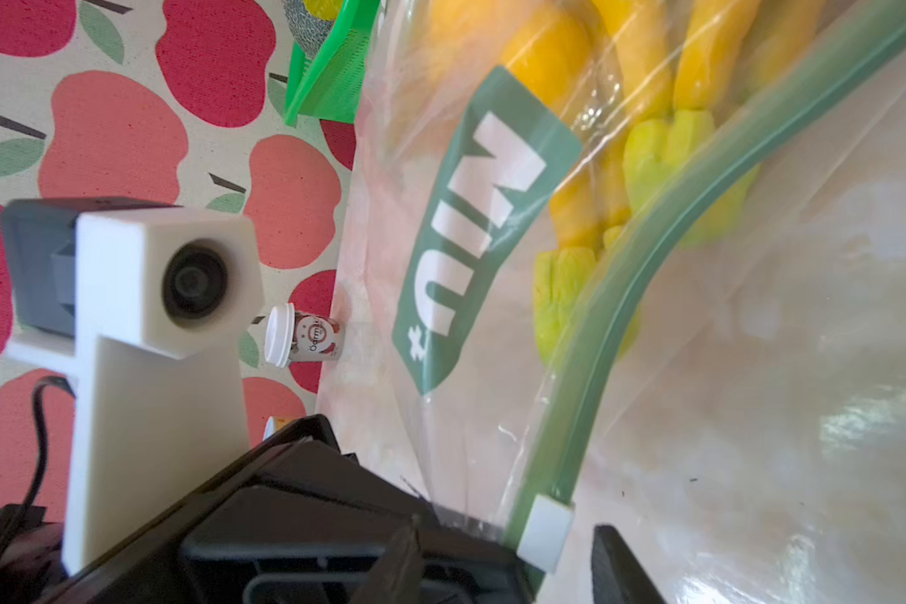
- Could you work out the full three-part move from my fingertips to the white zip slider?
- 1.0cm to the right, 0.7cm up, 0.0cm back
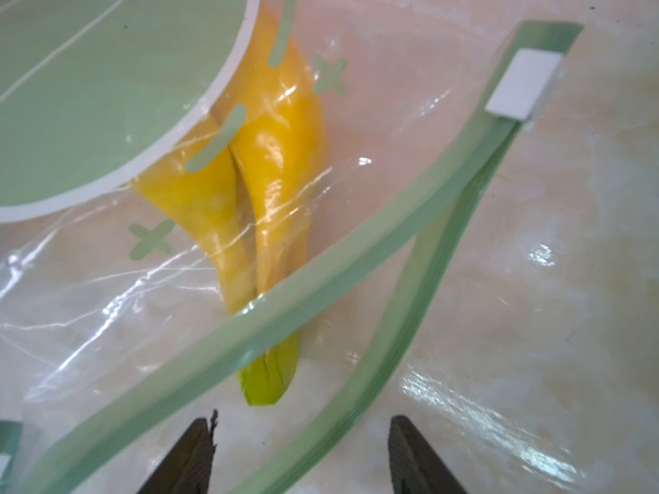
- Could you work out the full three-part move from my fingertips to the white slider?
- 5.4cm to the right, 8.6cm up, 2.5cm forward
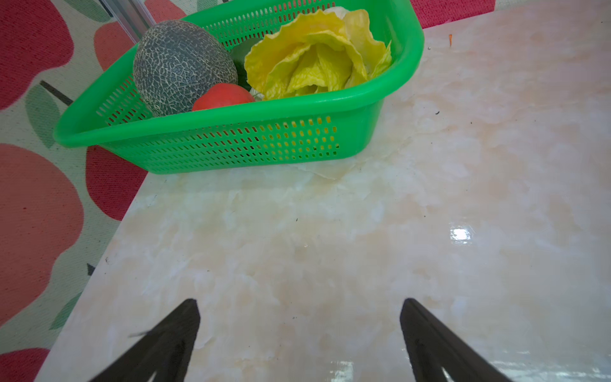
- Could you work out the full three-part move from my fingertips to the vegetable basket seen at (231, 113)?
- 5.7cm to the left, 6.0cm up, 11.6cm forward
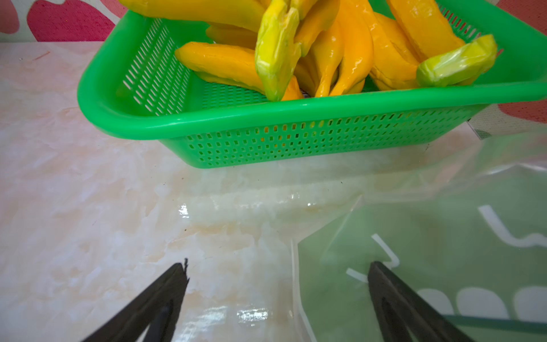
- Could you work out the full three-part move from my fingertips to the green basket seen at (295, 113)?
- 1.3cm to the right, 6.3cm up, 5.6cm forward
